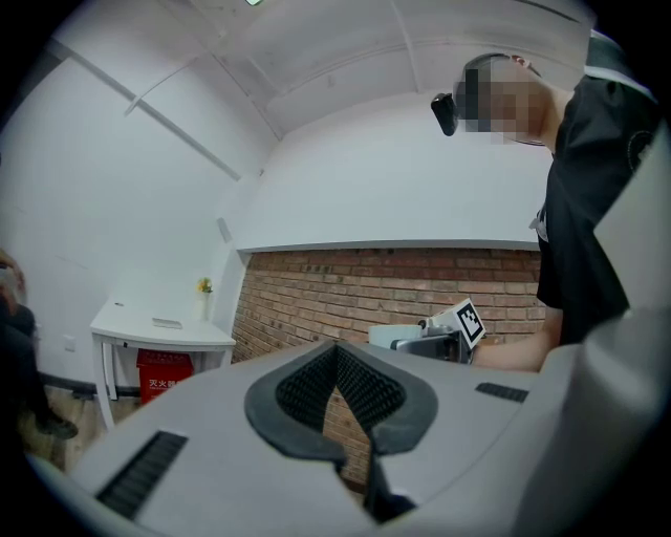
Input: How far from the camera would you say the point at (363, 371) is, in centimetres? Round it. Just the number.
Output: 8
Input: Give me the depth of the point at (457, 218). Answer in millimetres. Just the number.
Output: 566
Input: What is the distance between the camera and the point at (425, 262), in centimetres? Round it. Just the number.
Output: 70
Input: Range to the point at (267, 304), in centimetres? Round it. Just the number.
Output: 107
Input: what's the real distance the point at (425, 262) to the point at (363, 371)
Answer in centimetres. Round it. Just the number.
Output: 75
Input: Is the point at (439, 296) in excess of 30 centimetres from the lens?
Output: Yep.
